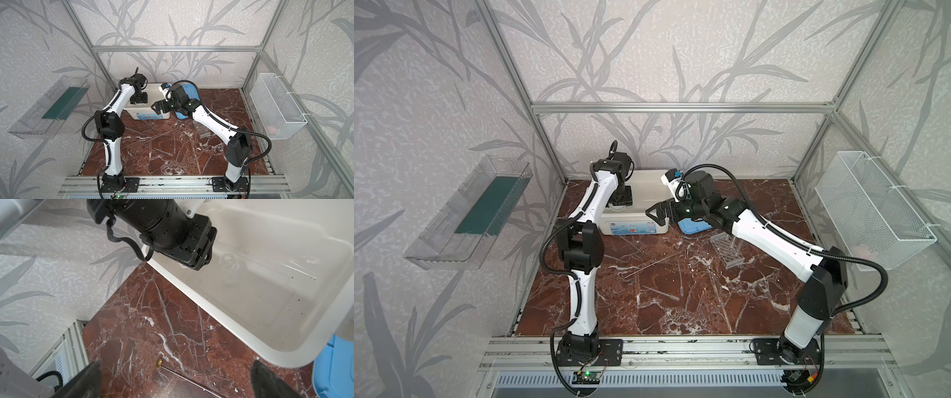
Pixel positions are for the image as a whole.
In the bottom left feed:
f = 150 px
left or right the jar @ x=230, y=269: right
fingertip plane to the jar @ x=230, y=269 (m): 0.315
